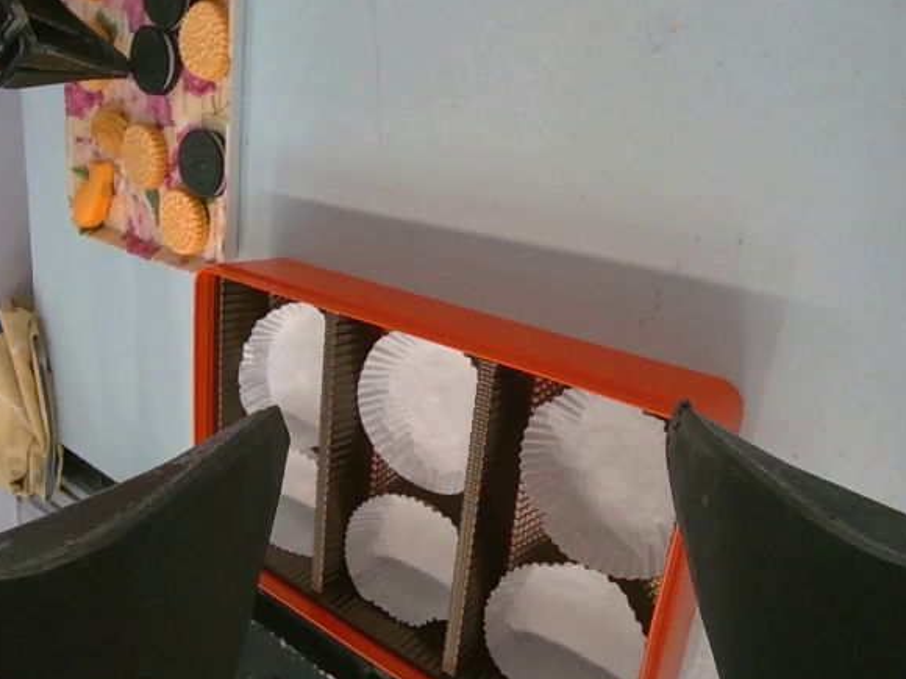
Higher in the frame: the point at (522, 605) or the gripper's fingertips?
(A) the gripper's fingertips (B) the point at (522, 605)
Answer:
(A)
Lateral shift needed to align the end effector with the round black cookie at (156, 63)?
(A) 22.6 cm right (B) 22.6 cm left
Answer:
(B)
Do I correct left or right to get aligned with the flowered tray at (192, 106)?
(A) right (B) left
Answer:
(B)
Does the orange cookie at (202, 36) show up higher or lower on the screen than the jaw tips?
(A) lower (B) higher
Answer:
(B)
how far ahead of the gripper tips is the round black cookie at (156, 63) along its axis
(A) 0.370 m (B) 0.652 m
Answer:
(A)
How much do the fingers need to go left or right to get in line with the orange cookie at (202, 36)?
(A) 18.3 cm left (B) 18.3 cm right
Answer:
(A)
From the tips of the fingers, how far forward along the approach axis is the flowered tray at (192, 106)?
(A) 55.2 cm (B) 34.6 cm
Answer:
(B)
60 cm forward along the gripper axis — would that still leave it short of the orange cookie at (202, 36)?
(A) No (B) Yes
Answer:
(A)
